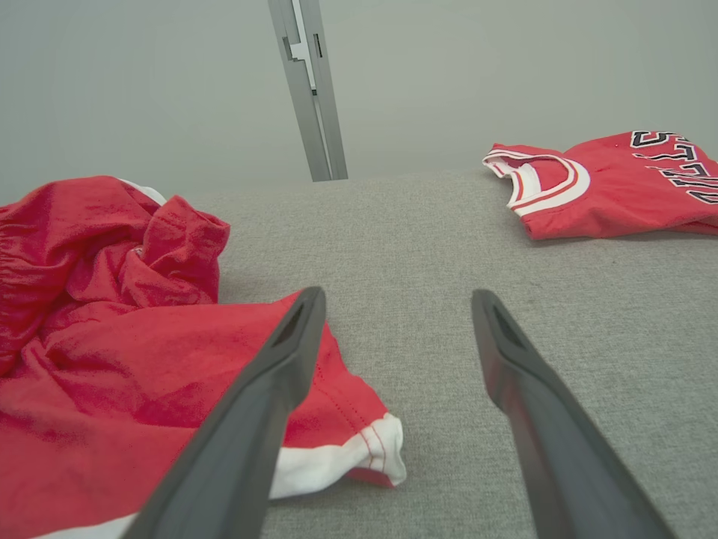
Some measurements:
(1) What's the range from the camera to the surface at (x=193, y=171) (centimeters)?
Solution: About 79.5 cm
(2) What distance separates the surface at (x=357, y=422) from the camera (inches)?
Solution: About 6.4 in
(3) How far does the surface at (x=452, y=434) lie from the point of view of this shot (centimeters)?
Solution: About 17.4 cm
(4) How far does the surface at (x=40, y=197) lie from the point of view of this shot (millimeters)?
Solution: About 254 mm
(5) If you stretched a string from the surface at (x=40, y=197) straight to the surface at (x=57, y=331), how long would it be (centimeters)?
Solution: About 9.4 cm
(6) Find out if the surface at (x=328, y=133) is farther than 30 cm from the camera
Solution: Yes
